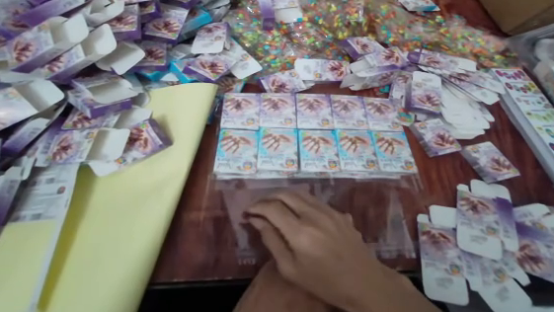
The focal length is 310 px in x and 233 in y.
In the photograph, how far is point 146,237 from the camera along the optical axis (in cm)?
31.4

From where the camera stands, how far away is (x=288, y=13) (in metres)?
0.388

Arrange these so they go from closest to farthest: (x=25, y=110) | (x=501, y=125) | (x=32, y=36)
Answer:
1. (x=32, y=36)
2. (x=25, y=110)
3. (x=501, y=125)

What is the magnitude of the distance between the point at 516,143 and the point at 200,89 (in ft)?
1.449

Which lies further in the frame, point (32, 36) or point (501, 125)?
point (501, 125)

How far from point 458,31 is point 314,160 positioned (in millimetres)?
436

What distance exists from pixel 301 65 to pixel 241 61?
0.085 metres

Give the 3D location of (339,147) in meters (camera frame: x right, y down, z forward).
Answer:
(0.067, -0.012, 0.344)

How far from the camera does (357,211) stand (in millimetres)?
384

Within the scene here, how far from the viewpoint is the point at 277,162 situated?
0.330 meters

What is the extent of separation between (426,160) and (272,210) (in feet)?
0.750

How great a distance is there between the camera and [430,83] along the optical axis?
1.386 feet

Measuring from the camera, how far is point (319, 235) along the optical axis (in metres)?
0.274

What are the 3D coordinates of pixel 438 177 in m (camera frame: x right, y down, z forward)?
(0.199, 0.031, 0.411)

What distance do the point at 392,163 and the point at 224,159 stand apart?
175 millimetres

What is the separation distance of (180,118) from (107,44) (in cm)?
12.0

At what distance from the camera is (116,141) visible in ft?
1.025

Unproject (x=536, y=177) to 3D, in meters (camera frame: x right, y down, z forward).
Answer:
(0.336, 0.033, 0.431)

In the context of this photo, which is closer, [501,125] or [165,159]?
[165,159]

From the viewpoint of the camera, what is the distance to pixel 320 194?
1.269ft

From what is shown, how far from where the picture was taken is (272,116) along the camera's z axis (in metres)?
0.345

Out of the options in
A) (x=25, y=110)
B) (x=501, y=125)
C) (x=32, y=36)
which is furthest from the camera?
(x=501, y=125)
